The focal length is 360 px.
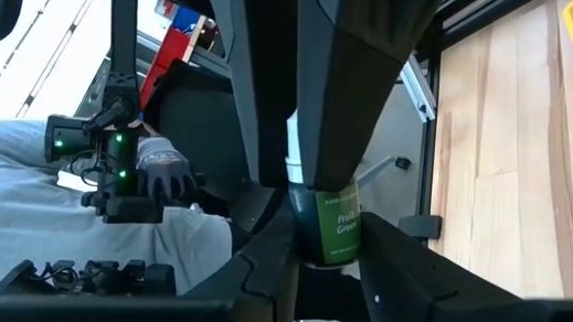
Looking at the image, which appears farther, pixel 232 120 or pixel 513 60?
pixel 232 120

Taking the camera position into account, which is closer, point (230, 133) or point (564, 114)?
point (564, 114)

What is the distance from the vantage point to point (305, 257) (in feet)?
0.32

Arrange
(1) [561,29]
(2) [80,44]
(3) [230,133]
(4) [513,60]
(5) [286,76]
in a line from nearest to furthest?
(5) [286,76] < (1) [561,29] < (4) [513,60] < (3) [230,133] < (2) [80,44]

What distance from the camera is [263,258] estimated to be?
2.93 inches

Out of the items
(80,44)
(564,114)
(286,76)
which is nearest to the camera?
(286,76)

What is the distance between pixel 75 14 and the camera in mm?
3675

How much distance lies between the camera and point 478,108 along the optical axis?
0.40m

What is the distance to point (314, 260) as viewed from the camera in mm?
97

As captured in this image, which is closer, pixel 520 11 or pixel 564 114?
pixel 564 114

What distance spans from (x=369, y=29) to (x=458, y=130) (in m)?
0.39

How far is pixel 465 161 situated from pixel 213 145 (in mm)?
1203

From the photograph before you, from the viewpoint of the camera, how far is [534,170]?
31.9 cm

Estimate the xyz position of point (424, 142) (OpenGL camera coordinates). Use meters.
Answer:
(0.177, 0.023, -0.458)

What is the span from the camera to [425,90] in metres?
0.46

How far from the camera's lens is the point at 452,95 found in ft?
1.47

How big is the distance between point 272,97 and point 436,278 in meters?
0.06

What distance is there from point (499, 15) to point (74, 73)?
4.06 m

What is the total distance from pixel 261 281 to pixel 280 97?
0.05 m

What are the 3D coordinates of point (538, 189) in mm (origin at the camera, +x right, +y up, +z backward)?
(222, -25, -310)

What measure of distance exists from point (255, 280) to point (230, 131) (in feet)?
4.85

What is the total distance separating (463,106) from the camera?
0.43 meters

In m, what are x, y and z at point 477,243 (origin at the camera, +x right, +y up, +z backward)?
(0.184, -0.079, -0.340)
